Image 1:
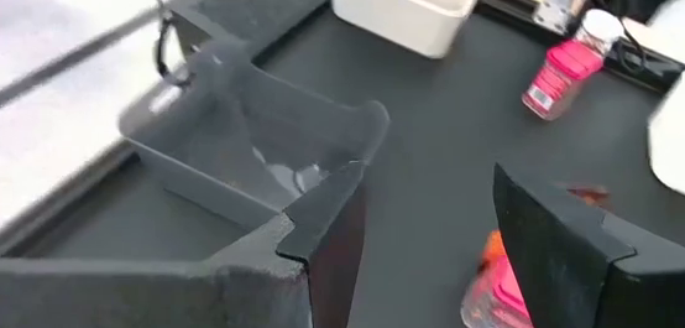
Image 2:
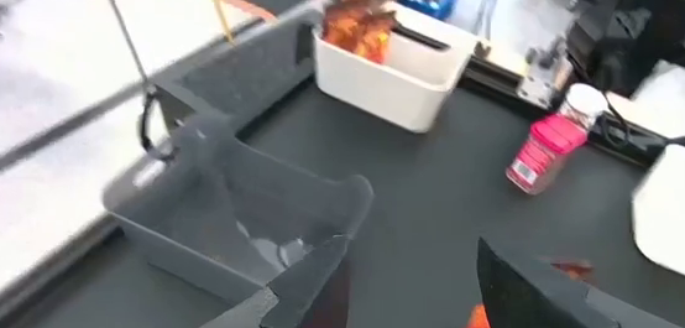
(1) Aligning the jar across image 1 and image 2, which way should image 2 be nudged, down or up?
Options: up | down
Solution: up
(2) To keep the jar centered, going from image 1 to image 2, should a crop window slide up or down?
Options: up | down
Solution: down
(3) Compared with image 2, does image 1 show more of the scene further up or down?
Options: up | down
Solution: down
